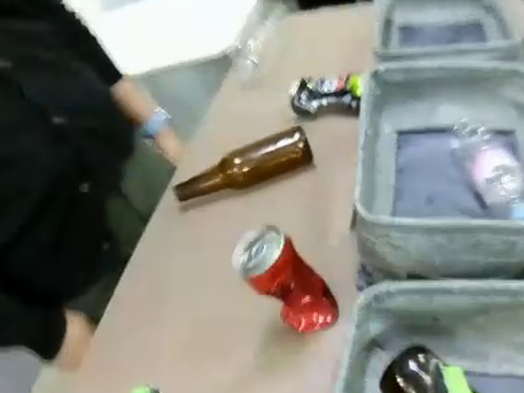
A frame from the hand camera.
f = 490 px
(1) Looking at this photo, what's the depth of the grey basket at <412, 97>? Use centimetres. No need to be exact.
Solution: 58 centimetres
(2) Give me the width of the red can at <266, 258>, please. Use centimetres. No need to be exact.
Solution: 4 centimetres
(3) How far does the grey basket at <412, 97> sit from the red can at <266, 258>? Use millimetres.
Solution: 353 millimetres
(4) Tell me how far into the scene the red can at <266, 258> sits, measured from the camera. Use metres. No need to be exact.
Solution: 0.40 metres
